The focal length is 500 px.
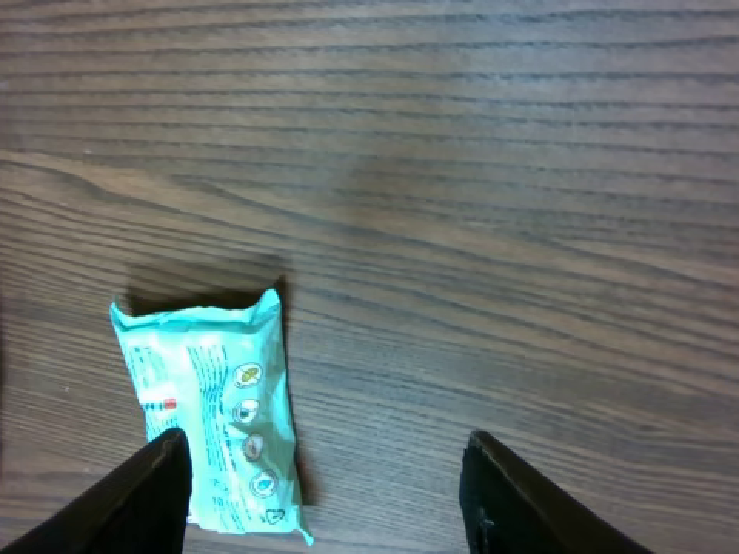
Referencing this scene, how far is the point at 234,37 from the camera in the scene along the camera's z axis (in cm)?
18.6

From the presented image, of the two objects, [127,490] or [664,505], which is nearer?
[127,490]

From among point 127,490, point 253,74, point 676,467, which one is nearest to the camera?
point 127,490

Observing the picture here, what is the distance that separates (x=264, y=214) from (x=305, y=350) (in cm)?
6.4

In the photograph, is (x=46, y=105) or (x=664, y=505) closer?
(x=46, y=105)

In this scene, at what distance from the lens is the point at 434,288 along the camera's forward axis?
21.1 cm

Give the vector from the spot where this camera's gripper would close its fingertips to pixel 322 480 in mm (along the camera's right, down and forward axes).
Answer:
(-15, 67, 153)

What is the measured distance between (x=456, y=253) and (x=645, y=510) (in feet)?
0.486

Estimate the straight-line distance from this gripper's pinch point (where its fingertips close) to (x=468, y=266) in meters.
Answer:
0.129

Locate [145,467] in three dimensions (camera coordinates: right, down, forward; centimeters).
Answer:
(-3.4, 2.9, 7.3)

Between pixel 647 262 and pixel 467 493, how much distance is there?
14.5cm

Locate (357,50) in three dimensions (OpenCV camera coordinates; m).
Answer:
(-0.005, -0.084, 0.185)

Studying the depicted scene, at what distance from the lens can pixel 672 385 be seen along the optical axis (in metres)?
0.216

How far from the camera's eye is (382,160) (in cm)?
19.7

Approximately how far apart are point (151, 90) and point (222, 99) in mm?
30

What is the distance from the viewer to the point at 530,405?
0.736 ft

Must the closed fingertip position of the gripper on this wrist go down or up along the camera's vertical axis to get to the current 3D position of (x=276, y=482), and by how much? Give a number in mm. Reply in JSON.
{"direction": "down", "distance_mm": 59}

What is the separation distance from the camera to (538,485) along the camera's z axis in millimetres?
73

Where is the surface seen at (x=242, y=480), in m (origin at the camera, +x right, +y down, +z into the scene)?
(-0.056, 0.090, 0.217)

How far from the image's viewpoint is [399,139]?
0.635ft

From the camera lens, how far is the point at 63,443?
256 mm

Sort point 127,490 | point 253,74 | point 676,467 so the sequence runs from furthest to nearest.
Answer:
point 676,467 > point 253,74 > point 127,490

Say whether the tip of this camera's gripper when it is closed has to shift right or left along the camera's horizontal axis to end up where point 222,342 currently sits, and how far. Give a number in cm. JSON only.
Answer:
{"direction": "left", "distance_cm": 5.1}

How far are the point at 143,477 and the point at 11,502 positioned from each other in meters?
0.290

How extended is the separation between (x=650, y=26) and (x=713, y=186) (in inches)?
2.41

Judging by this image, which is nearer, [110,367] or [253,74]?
[253,74]

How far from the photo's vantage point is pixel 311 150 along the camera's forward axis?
19.7 centimetres
